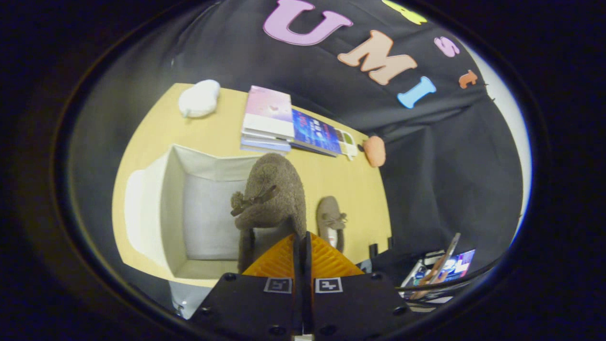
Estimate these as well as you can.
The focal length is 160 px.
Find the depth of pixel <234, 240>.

About 324 mm

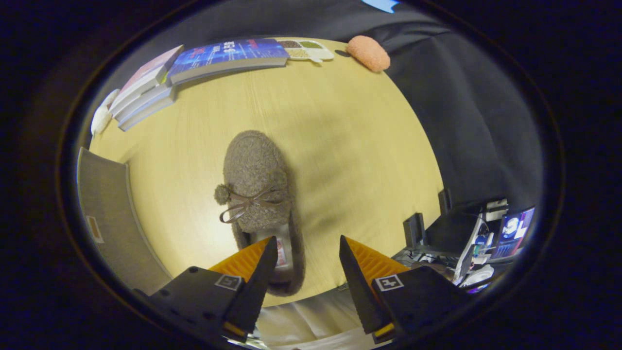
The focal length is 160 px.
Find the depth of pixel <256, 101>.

About 242 mm

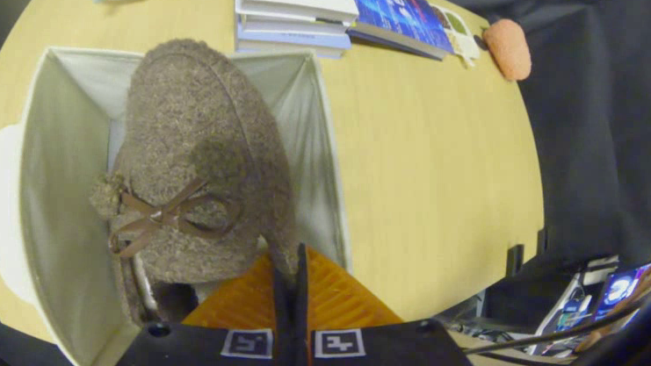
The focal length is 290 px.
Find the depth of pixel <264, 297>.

About 99 mm

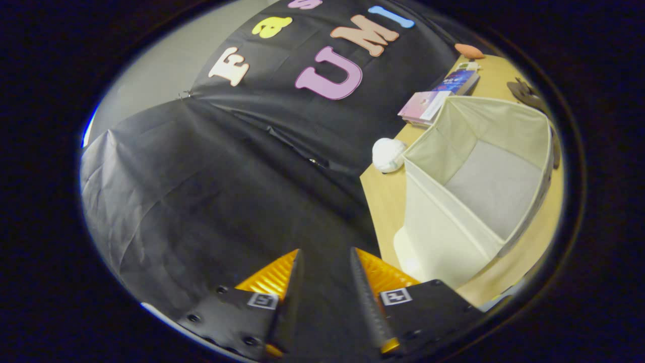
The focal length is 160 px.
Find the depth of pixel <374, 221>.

About 568 mm

